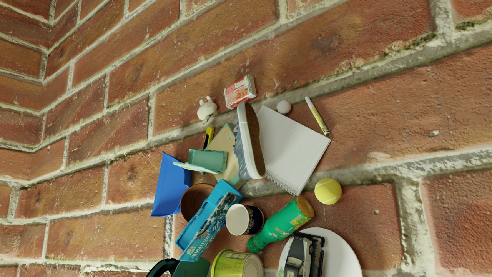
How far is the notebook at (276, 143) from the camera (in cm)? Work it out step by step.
Edge pixels: (237, 107), (325, 151)
True span ≈ 27.8 cm
Apparent span = √((325 − 237)² + (151 − 107)²) = 98 px
Focal length ≈ 350 px
Depth = focal length × true span / apparent span = 350 × 27.8 / 98 = 99.3 cm
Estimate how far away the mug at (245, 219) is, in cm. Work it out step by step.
Edge pixels: (225, 219), (264, 219)
True span ≈ 11.2 cm
Apparent span = 264 − 225 = 39 px
Depth = focal length × true span / apparent span = 350 × 11.2 / 39 = 100.5 cm
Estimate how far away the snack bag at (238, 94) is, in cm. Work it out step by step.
Edge pixels: (225, 100), (254, 83)
True span ≈ 11.3 cm
Apparent span = √((254 − 225)² + (100 − 83)²) = 34 px
Depth = focal length × true span / apparent span = 350 × 11.3 / 34 = 116.3 cm
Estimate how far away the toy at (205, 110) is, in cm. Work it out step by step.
Edge pixels: (199, 100), (212, 118)
True span ≈ 7.9 cm
Apparent span = √((212 − 199)² + (118 − 100)²) = 22 px
Depth = focal length × true span / apparent span = 350 × 7.9 / 22 = 125.7 cm
